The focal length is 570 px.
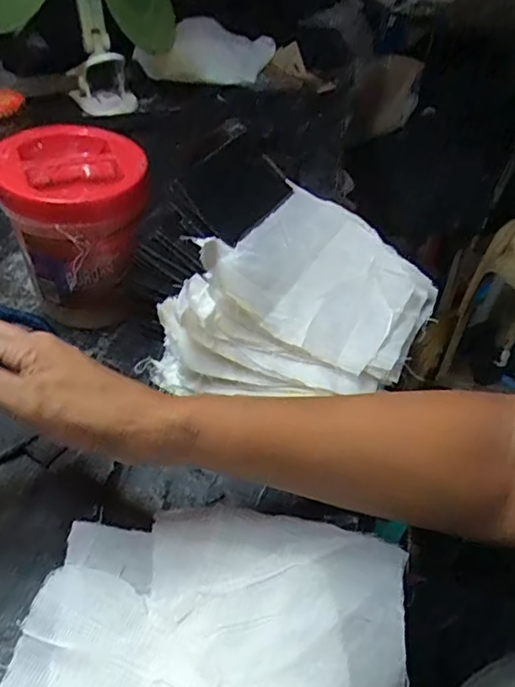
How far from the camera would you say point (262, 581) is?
1.118 feet

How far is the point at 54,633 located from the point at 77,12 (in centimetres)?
81.6

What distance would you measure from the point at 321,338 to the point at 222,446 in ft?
0.576

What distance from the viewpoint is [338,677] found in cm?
30.9

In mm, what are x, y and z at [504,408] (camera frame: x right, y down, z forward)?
(144, 38, 332)

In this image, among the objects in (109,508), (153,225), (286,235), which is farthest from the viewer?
(286,235)

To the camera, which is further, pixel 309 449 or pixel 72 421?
pixel 309 449

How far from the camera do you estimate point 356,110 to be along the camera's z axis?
3.995 ft

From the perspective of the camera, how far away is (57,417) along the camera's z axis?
0.937 feet

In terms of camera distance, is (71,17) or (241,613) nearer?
(241,613)

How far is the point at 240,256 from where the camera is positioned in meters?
0.444

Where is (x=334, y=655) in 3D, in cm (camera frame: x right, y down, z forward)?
(4.3, 17.6, 31.7)

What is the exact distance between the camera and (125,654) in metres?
0.306

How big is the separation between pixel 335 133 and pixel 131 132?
1.739 ft

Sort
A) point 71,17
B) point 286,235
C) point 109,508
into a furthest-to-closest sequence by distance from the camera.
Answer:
point 71,17, point 286,235, point 109,508

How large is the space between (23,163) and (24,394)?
0.825ft

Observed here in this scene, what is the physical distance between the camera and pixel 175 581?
1.108ft

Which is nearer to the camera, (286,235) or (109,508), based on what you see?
(109,508)

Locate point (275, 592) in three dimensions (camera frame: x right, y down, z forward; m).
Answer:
(0.011, 0.149, 0.336)

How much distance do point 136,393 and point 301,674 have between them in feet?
0.582

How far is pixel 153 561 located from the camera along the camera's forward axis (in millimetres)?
345

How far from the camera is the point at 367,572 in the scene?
1.166 feet

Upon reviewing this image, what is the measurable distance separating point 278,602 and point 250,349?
188 millimetres
